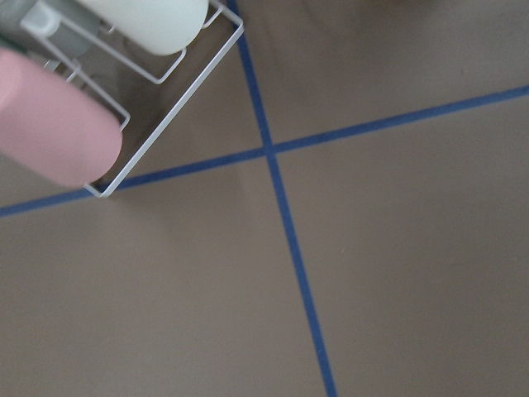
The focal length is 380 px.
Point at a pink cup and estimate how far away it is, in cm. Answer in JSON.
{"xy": [58, 131], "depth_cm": 26.8}
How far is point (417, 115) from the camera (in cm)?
37.8
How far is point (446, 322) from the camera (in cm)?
37.0
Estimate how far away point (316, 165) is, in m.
0.379
